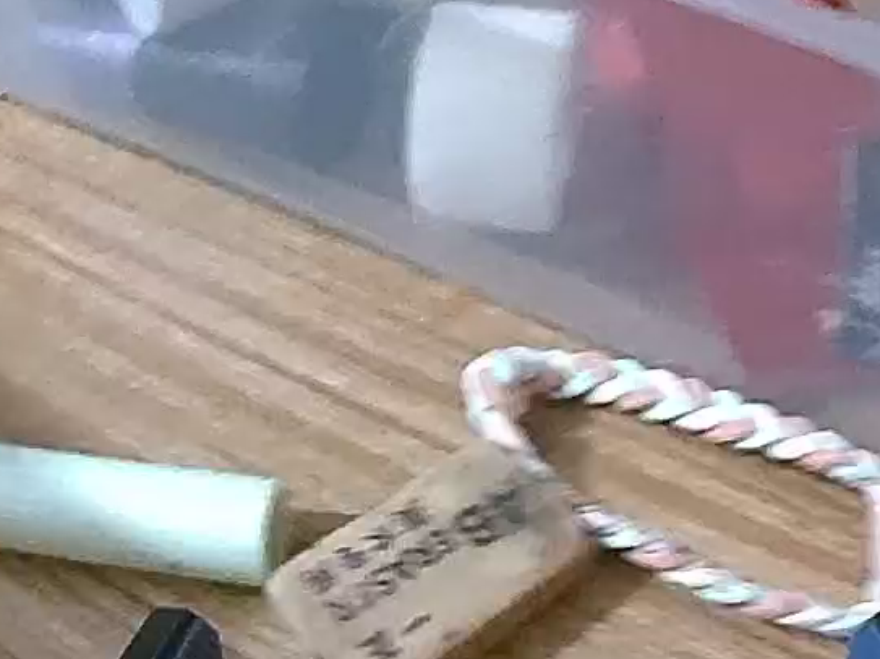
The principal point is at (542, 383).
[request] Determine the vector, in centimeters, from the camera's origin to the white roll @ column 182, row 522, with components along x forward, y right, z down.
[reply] (13.1, -4.7, 2.0)
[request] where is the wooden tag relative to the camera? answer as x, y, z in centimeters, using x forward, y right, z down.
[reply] (13.4, -0.8, 2.3)
